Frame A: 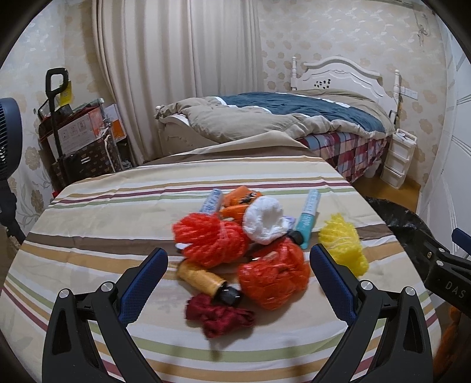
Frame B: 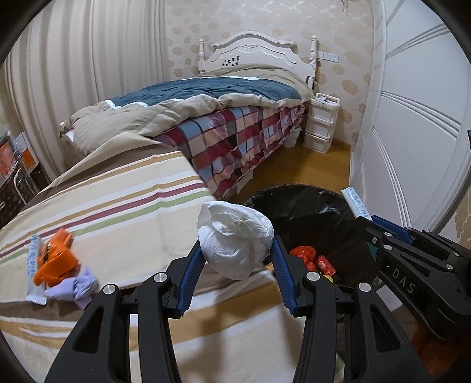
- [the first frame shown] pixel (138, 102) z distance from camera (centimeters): 147.6
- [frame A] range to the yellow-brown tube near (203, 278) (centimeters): 16.1
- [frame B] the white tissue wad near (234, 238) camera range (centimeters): 10.6
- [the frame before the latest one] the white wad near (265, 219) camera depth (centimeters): 18.3
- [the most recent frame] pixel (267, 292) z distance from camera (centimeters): 13.7
